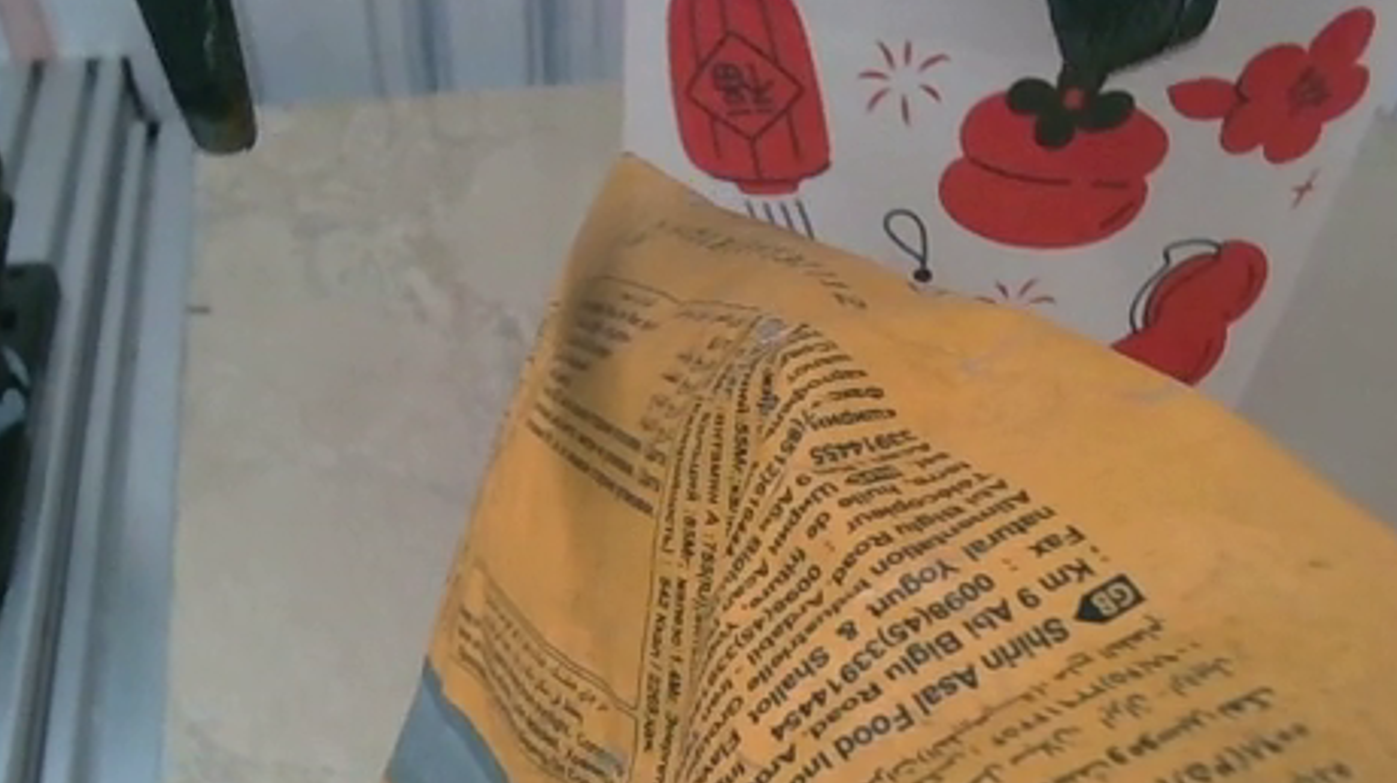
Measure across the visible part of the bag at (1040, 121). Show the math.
Actual span ≈ 19.5 cm
Endpoints: (627, 121), (1368, 121)
Span in pixels = 1368 - 627 = 741 px
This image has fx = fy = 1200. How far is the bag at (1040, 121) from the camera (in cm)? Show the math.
Distance = focal length * actual span / span in pixels = 1200 * 19.5 / 741 = 31.6 cm
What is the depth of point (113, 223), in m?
0.60
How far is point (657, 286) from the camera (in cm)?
11.5
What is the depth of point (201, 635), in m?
0.42
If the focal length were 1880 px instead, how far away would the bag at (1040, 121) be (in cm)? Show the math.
Distance = focal length * actual span / span in pixels = 1880 * 19.5 / 741 = 49.5 cm
